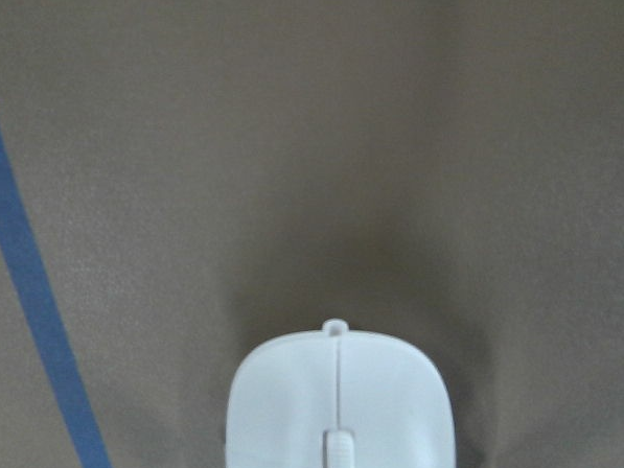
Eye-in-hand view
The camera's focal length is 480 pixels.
Query: How far is the spot at pixel column 544, row 136 from me, looking through this camera?
Result: 110 mm
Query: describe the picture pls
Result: A white computer mouse, partly cut off at the bottom edge, sits on a grey-brown surface with a slanted blue stripe on the left.
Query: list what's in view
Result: A white computer mouse, a blue stripe and a plain grey-brown surface.
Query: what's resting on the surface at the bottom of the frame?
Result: a white computer mouse
